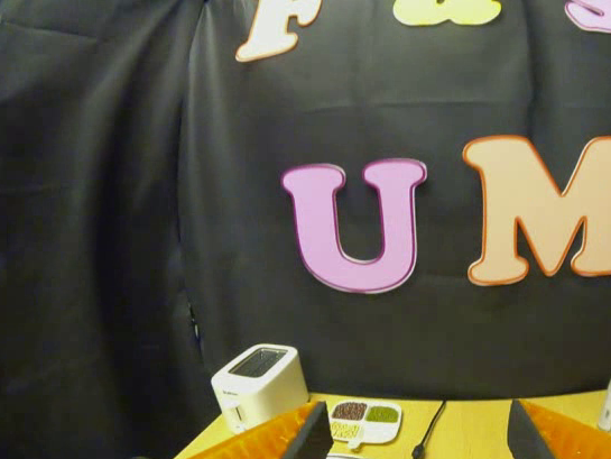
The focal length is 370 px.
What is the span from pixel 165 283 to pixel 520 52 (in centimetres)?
102.6

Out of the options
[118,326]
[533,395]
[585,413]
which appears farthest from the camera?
[118,326]

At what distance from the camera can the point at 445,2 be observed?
0.571 m

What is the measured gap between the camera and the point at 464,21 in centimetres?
55.9

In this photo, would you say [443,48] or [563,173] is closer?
[563,173]

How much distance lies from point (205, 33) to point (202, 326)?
907 millimetres

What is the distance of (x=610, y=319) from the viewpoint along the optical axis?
495 millimetres

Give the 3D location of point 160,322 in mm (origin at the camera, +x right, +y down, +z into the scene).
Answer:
(-414, 270, 902)

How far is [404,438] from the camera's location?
58.8 centimetres

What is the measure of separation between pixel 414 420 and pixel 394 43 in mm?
906

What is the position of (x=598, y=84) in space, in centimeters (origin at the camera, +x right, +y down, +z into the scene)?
(51.3, -33.3, 45.4)

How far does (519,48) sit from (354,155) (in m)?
0.412

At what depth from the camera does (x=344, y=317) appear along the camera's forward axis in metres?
0.757

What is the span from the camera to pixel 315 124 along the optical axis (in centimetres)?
73.1

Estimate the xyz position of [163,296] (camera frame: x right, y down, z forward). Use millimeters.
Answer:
(-400, 192, 911)

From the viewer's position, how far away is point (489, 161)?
558mm

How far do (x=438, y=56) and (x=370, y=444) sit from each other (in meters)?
0.886

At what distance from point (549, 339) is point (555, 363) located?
73 mm

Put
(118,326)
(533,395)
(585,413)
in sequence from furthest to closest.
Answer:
(118,326)
(533,395)
(585,413)

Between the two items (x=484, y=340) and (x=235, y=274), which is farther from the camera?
(x=235, y=274)

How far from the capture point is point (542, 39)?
1.623 ft

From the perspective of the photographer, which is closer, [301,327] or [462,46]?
[462,46]

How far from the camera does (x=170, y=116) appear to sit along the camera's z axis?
894mm
